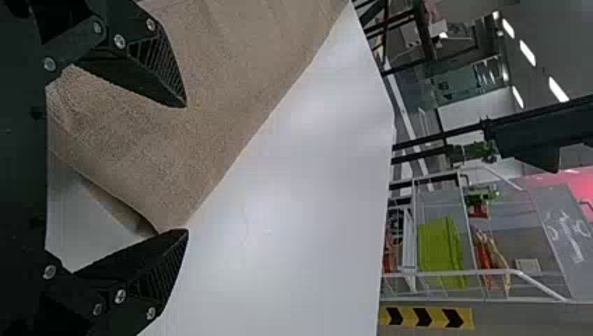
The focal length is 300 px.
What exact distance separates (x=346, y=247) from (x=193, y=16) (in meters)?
0.406

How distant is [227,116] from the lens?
0.324m

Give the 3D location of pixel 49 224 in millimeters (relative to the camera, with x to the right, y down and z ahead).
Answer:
(-151, 35, 181)

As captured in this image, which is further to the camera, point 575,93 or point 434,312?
point 575,93

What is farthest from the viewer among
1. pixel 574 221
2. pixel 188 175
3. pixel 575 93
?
pixel 575 93

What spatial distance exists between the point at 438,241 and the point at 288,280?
1486mm

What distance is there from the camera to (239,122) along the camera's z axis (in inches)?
13.39

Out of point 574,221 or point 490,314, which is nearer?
point 574,221

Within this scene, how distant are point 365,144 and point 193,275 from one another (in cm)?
56.1

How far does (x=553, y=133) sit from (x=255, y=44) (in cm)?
218.5

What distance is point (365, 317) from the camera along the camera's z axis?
525 millimetres

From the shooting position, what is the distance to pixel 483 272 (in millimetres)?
1367

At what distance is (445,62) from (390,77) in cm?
535.9

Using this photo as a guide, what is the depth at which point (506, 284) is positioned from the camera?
1394 millimetres

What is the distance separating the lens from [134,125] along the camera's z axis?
9.05 inches

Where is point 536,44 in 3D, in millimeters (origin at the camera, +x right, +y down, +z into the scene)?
(4797, -2502, 6135)

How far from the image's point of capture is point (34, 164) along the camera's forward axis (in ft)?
0.304

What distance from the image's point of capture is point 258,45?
0.407 m

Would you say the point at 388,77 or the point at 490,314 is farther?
the point at 388,77

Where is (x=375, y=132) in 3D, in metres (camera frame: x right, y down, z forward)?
(0.204, -0.095, 0.835)

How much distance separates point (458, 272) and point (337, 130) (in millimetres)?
1188

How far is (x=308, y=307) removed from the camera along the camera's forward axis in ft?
1.268

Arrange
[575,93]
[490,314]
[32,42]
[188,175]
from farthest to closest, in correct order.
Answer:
1. [575,93]
2. [490,314]
3. [188,175]
4. [32,42]
